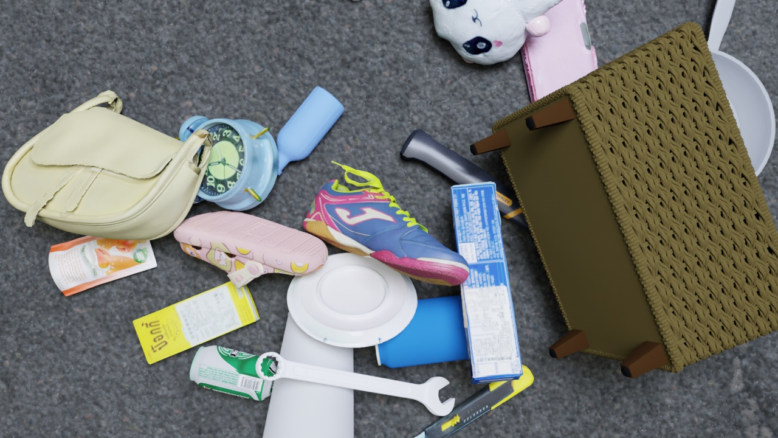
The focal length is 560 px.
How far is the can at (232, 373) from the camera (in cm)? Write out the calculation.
Opposite edges: (191, 364), (272, 383)
True size parallel to the image plane: about 10.5 cm
Size in the image = sqrt((272 - 191)^2 + (383 - 364)^2) = 83 px
Distance from the camera = focal length * true size / size in the image = 560 * 10.5 / 83 = 70.8 cm
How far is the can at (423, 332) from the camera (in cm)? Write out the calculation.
Opposite edges: (374, 347), (465, 336)
True size parallel to the image plane: about 11.4 cm
Size in the image = sqrt((465 - 374)^2 + (347 - 336)^2) = 92 px
Distance from the camera = focal length * true size / size in the image = 560 * 11.4 / 92 = 69.4 cm
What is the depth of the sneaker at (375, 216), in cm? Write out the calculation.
Opposite edges: (316, 195), (468, 271)
True size parallel to the image plane: about 19.9 cm
Size in the image = sqrt((468 - 316)^2 + (271 - 195)^2) = 170 px
Distance from the camera = focal length * true size / size in the image = 560 * 19.9 / 170 = 65.6 cm
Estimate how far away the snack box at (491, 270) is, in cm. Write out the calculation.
Opposite edges: (469, 183), (498, 381)
True size parallel to the image plane: about 23.0 cm
Size in the image = sqrt((498 - 469)^2 + (381 - 183)^2) = 200 px
Distance from the camera = focal length * true size / size in the image = 560 * 23.0 / 200 = 64.4 cm
